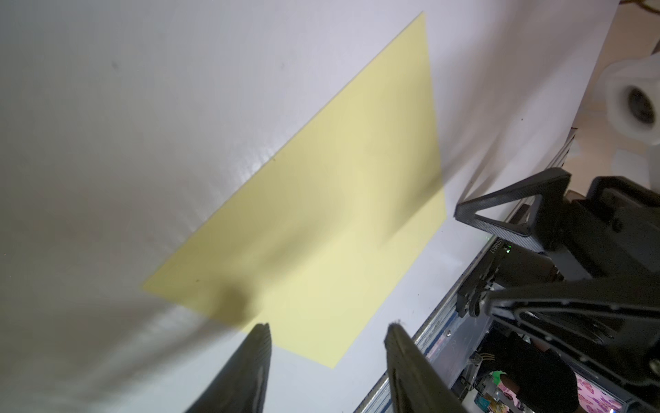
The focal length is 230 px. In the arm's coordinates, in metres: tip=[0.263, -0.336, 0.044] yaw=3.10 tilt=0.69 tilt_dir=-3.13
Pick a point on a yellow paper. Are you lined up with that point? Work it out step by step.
Yellow paper: at (306, 250)
Spot straight below the gripper: (294, 294)
Gap right in the picture ≈ 0.007 m
Gap up in the picture ≈ 0.022 m
Picture right, in the arm's axes = (cos(yaw), sin(yaw)) = (cos(3.10), sin(3.10)) = (-0.999, 0.042)
Picture up, in the arm's axes = (-sin(yaw), cos(yaw)) = (-0.042, -0.999)
Move = gap right * picture right + gap up * picture up = 0.007 * (-0.999, 0.042) + 0.022 * (-0.042, -0.999) = (-0.008, -0.022) m
Target = tip + move = (0.263, -0.336) + (-0.008, -0.022) = (0.255, -0.358) m
Distance to move = sqrt((-0.008)^2 + (-0.022)^2) = 0.023 m
Lined up (within 0.02 m)? 0.023 >= 0.02, so no
